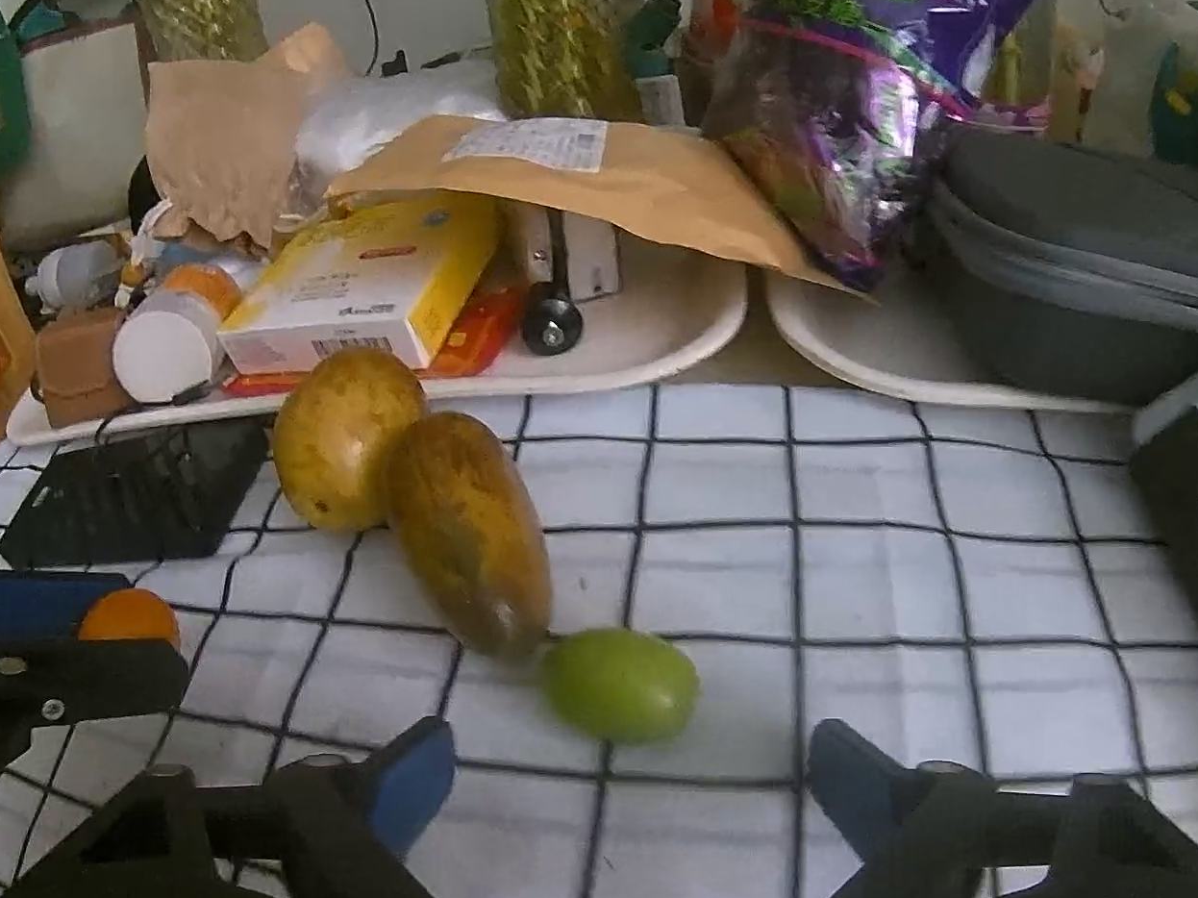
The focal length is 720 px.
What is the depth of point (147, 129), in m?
0.239
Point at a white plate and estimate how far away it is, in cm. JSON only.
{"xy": [682, 305], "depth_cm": 28.1}
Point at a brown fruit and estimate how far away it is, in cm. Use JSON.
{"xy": [340, 422], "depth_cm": 19.6}
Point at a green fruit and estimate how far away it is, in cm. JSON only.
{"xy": [618, 683], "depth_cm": 16.2}
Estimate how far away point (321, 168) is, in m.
0.310
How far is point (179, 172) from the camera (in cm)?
25.6
